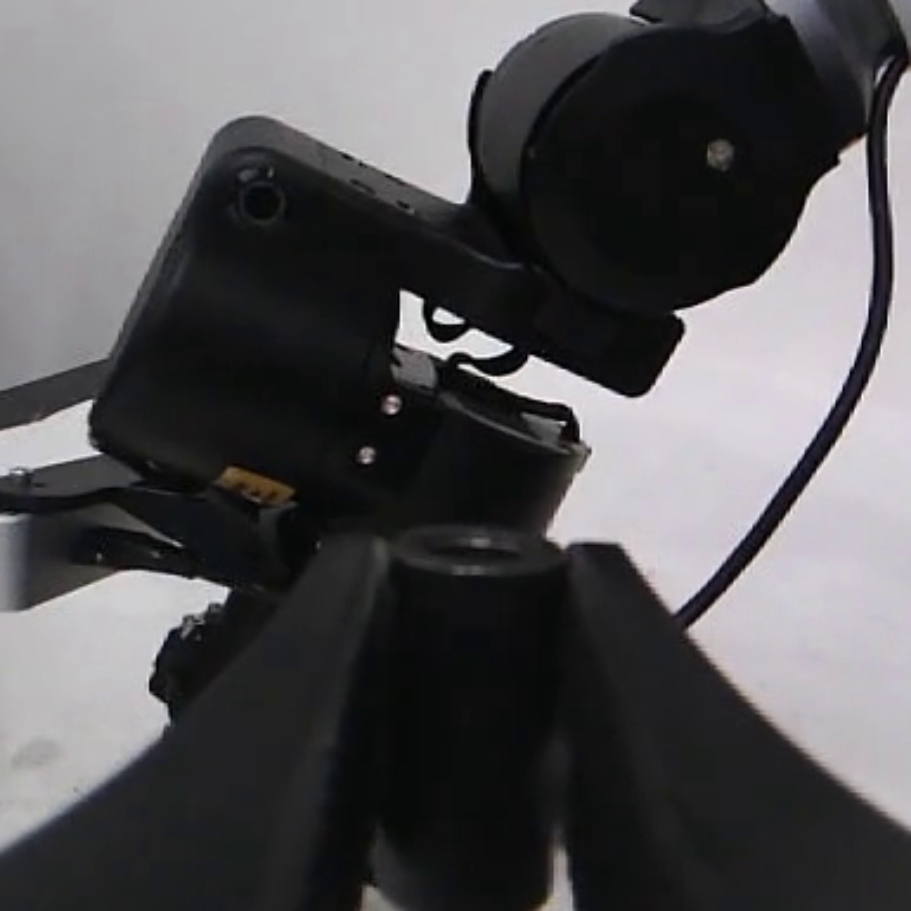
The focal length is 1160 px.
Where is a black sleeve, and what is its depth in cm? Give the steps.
Location: (457, 711)
Edges: (389, 722), (557, 732)
Size in the image = √((557 − 389)² + (732 − 722)²) = 168 px
Actual size ≈ 1.5 cm
Distance from the camera = focal length × actual size / size in the image = 1160 × 1.5 / 168 = 10.4 cm
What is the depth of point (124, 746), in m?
0.41
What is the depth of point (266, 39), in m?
1.00
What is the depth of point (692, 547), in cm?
57.6
